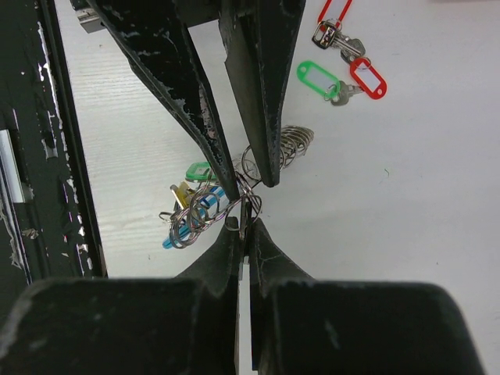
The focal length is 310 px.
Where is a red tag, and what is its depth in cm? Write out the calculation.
Pixel: (363, 72)
Endpoints: (354, 60), (382, 96)
Size in the image = sqrt((382 - 354)^2 + (96 - 60)^2) = 46 px
Physical size ≈ 4.8 cm
Depth = focal length * physical size / size in the image = 310 * 4.8 / 46 = 32.3 cm
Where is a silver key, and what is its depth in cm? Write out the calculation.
Pixel: (348, 90)
Endpoints: (342, 105), (352, 85)
Size in the image = sqrt((352 - 342)^2 + (105 - 85)^2) = 22 px
Physical size ≈ 2.2 cm
Depth = focal length * physical size / size in the image = 310 * 2.2 / 22 = 31.0 cm
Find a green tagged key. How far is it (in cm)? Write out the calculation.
Pixel: (311, 74)
Endpoints: (299, 65), (337, 93)
Size in the image = sqrt((337 - 299)^2 + (93 - 65)^2) = 47 px
Physical size ≈ 4.8 cm
Depth = focal length * physical size / size in the image = 310 * 4.8 / 47 = 31.7 cm
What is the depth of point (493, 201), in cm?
34.7
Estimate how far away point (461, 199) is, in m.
0.342
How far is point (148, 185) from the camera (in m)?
0.303
